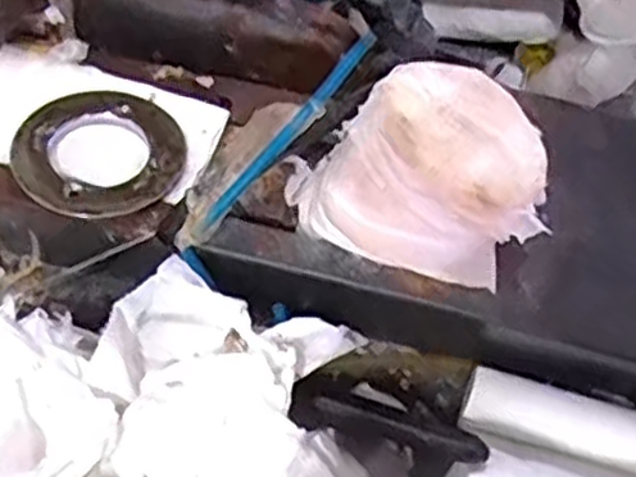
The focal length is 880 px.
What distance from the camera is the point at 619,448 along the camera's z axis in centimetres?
45.9

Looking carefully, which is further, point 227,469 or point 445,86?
point 445,86

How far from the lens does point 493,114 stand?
402mm

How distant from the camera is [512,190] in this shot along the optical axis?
0.386 meters

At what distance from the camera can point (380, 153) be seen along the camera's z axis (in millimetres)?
385

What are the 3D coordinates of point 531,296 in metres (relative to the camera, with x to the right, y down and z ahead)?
(0.104, 0.028, 0.433)

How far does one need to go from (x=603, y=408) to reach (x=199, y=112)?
264 mm

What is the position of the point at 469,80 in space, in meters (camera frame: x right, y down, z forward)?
(0.070, -0.073, 0.407)

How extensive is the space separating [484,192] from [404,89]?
0.191 ft

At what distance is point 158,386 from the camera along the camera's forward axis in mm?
384

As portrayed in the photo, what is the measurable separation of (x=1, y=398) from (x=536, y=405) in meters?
0.269

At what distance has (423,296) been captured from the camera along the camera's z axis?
1.420 ft

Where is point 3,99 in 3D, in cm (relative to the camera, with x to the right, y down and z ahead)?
(-16.8, -7.4, 46.1)

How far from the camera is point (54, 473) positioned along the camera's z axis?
1.177 ft

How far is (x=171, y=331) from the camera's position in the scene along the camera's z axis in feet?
1.401

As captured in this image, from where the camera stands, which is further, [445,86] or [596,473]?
[596,473]

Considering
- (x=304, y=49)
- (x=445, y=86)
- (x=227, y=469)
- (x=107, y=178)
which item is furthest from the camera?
(x=304, y=49)

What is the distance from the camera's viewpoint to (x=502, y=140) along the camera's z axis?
15.60 inches

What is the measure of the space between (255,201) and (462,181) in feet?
0.398

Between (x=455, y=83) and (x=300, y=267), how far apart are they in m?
0.114

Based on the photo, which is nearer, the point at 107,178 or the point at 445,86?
the point at 445,86

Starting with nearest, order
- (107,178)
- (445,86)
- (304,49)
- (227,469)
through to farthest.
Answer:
(227,469) → (445,86) → (107,178) → (304,49)

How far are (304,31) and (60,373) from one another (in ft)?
0.743
